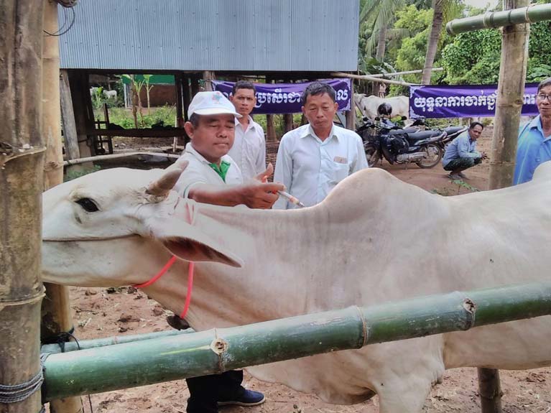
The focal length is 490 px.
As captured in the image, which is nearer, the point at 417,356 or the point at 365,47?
the point at 417,356

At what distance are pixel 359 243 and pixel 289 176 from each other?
4.97 feet

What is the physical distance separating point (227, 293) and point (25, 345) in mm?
1024

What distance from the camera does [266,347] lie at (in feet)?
4.00

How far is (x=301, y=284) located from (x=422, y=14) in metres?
29.8

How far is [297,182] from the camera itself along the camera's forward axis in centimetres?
351

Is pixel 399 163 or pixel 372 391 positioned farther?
pixel 399 163

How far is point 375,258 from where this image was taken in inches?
82.5

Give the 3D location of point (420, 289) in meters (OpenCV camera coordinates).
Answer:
(0.61, 0.35, 2.07)

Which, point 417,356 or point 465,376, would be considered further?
point 465,376

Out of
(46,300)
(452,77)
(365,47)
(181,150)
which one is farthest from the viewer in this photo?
(365,47)

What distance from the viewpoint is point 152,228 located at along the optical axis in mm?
1747

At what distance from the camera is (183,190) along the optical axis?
2314 millimetres

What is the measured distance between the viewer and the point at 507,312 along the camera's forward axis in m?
1.44

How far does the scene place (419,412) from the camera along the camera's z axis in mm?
2031

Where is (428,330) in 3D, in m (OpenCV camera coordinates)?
(0.43, 0.35, 1.39)

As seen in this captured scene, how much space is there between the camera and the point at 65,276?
5.82 ft

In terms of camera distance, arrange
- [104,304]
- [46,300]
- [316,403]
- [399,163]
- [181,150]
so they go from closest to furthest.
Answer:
1. [46,300]
2. [316,403]
3. [104,304]
4. [399,163]
5. [181,150]

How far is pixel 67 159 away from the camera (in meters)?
9.10

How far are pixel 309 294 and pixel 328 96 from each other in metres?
1.63

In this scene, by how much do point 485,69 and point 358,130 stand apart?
7285mm

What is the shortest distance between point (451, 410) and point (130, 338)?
2.11 meters

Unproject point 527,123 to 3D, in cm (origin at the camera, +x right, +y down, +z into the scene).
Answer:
(201, -66, 390)
